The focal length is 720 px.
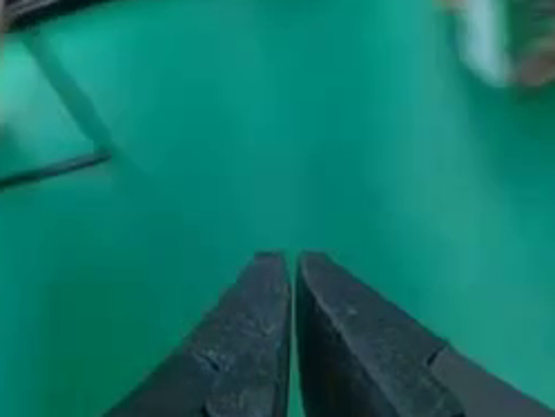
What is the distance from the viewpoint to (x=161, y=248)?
44.6 centimetres

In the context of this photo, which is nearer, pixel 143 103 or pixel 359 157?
pixel 359 157

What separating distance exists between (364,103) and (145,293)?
7.25 inches

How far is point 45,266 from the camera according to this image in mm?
464

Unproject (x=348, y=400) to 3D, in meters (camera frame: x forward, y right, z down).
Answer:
(0.076, 0.007, 0.020)

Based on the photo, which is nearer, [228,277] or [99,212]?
[228,277]

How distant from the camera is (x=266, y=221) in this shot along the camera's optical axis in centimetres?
43.6

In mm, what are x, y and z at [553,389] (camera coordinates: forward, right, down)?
(336, 122, 79)

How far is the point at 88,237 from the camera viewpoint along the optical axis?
1.534 ft

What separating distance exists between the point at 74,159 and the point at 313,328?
453mm

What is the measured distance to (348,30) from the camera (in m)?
0.519

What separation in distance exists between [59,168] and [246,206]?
15.7 centimetres

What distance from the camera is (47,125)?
0.545 m

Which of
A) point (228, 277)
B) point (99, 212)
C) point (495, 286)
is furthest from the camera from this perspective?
point (99, 212)

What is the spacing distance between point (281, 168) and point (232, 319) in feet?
1.245

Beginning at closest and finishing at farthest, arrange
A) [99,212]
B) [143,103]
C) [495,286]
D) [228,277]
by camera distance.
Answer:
1. [495,286]
2. [228,277]
3. [99,212]
4. [143,103]

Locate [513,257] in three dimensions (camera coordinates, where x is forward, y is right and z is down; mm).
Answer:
(379, 119, 24)

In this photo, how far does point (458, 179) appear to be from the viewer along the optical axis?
1.370 feet

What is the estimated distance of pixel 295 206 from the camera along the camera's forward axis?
0.437 m

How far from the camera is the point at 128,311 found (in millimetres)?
425

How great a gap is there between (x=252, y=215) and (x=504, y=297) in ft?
0.500

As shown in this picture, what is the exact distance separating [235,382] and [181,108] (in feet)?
1.522

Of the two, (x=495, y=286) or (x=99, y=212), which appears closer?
(x=495, y=286)
